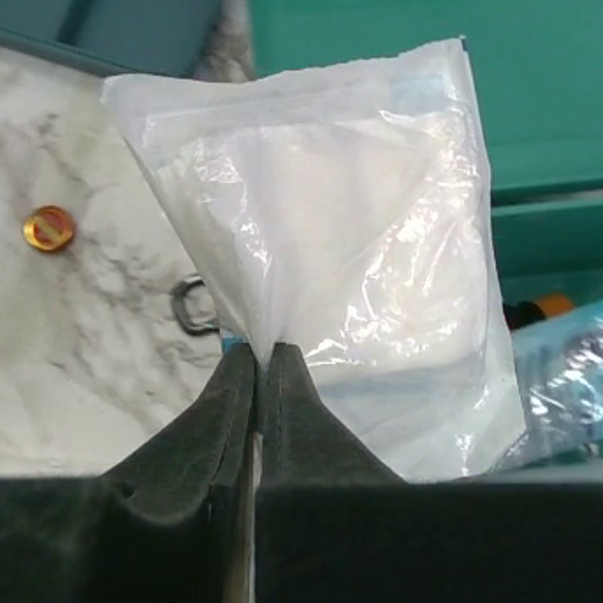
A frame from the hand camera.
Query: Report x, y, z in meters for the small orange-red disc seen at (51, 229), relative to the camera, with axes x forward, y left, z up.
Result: (0.374, 0.133, 0.022)
